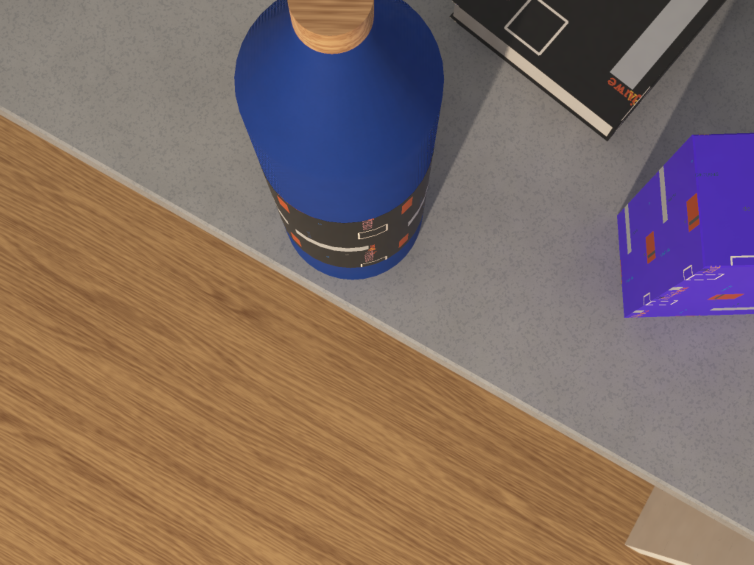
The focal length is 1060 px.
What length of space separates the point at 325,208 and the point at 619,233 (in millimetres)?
250

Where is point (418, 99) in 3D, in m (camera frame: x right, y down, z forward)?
(0.017, -0.074, 0.425)

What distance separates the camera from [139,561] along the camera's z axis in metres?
1.238

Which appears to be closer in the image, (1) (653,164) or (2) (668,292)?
(2) (668,292)

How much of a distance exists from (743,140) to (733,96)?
0.193m

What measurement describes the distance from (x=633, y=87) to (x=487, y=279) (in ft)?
0.494

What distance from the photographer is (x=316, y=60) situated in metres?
0.386

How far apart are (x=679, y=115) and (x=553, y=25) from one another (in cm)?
10.1

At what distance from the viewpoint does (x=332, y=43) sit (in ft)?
1.213

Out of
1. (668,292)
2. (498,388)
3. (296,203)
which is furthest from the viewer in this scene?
(498,388)

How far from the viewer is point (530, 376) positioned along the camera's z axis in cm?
65.3

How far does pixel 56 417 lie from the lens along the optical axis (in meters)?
1.268

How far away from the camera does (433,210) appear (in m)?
0.672

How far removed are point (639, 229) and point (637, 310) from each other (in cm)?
5.0

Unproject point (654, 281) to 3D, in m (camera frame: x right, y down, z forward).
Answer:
(0.153, -0.001, 0.585)

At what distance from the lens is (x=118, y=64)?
2.263 ft

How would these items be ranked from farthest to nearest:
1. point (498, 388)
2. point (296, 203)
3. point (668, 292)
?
point (498, 388), point (668, 292), point (296, 203)

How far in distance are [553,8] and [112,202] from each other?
785 millimetres

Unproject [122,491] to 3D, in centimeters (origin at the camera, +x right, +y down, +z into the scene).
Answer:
(-30.1, 24.8, 125.2)

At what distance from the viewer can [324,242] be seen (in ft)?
1.851

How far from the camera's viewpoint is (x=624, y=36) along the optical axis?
0.666 meters

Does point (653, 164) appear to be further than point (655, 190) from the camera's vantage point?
Yes
